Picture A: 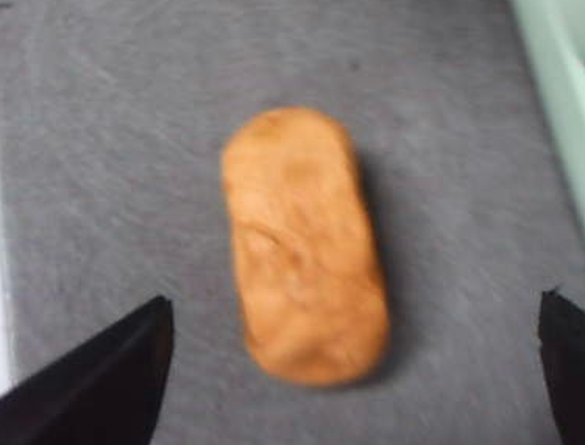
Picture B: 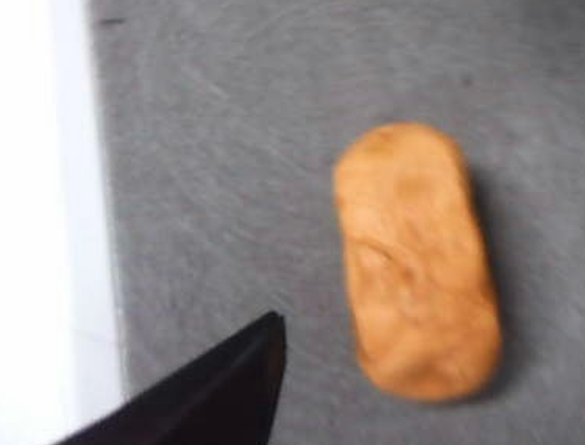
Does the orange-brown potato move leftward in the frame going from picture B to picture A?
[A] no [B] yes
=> [B]
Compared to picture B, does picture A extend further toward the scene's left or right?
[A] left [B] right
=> [B]
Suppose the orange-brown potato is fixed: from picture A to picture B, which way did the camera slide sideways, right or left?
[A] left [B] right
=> [A]
